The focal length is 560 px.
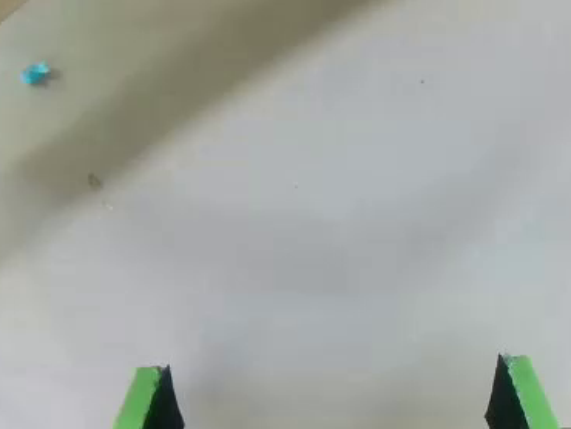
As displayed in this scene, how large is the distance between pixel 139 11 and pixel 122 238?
11.7 cm

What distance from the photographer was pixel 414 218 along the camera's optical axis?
236 mm

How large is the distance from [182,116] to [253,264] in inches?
3.08

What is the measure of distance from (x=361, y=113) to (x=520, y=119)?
2.82 inches

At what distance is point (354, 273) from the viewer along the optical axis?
239mm

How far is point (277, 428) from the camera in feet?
0.784

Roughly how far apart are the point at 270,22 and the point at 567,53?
0.141 meters

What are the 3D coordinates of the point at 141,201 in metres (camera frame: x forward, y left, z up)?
(0.261, 0.069, 0.006)

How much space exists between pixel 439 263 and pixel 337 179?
57mm

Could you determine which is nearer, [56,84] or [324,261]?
[324,261]

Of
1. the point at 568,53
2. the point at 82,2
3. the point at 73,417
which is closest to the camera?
the point at 568,53

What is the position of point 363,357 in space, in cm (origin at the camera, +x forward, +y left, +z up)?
(23.5, -3.3, -6.2)

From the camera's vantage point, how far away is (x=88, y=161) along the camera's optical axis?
0.882 feet

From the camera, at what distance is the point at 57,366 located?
0.862 feet

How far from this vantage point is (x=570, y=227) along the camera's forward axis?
222 mm

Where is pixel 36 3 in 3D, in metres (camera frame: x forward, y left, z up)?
(0.286, 0.145, 0.121)

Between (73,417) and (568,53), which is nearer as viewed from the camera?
(568,53)

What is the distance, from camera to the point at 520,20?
235mm

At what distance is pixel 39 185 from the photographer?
0.274 metres

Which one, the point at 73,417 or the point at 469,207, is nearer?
the point at 469,207

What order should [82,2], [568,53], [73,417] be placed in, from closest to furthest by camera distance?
1. [568,53]
2. [73,417]
3. [82,2]

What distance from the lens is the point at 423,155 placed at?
0.238 metres
